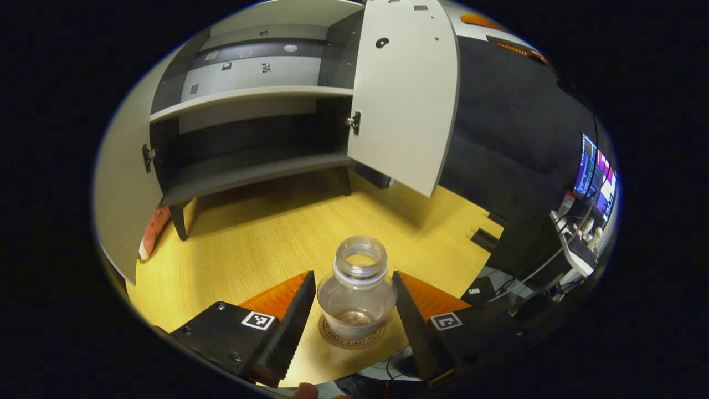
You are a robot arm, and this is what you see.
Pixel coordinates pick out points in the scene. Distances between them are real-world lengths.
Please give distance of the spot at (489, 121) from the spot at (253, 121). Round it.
98 centimeters.
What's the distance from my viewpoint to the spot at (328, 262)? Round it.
26 centimeters.
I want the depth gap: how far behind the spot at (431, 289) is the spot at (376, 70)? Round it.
14 centimeters.
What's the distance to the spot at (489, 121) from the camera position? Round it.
57 centimeters.
